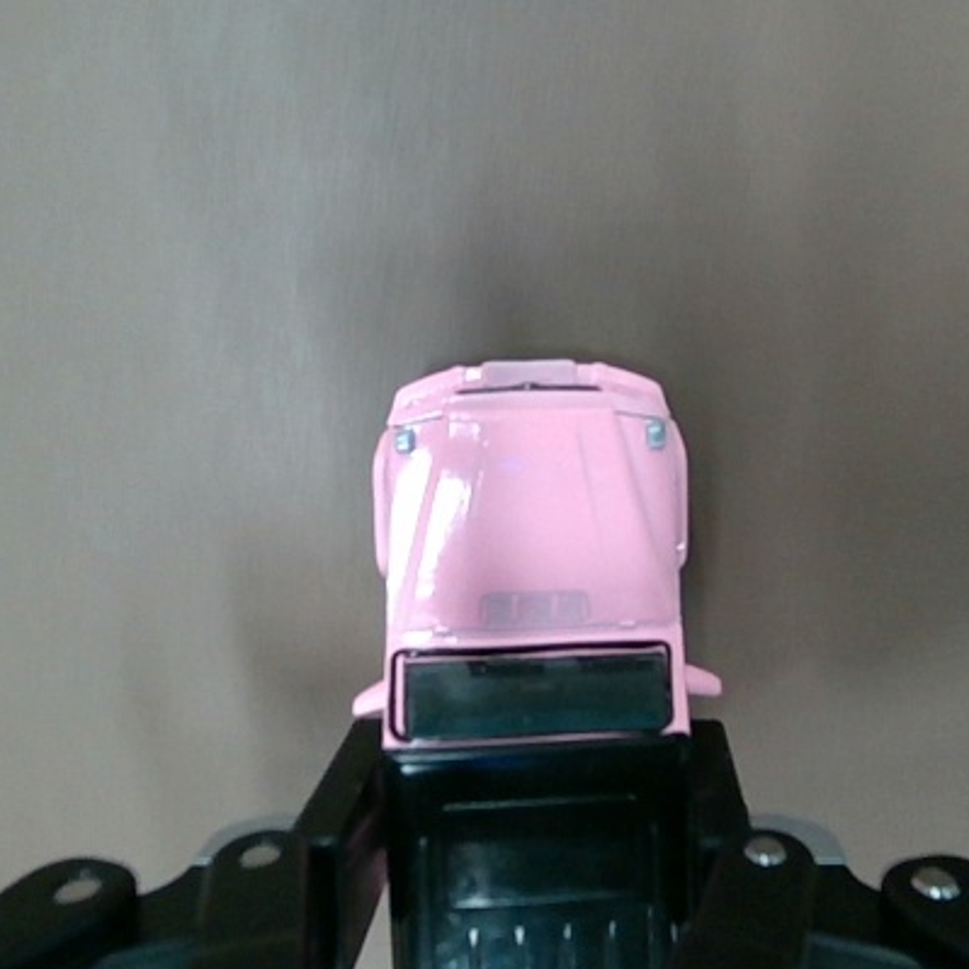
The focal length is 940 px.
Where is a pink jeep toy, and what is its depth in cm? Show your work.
Position in the image: (525, 474)
Opposite edges: (519, 363), (540, 737)
Span in pixels = √((540 − 519)² + (737 − 363)²) = 375 px
Actual span ≈ 5.7 cm
Distance from the camera = focal length × actual span ÷ span in pixels = 940 × 5.7 ÷ 375 = 14.3 cm
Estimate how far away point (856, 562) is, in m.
0.179
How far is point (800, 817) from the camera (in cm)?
18.3
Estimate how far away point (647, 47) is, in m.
0.166
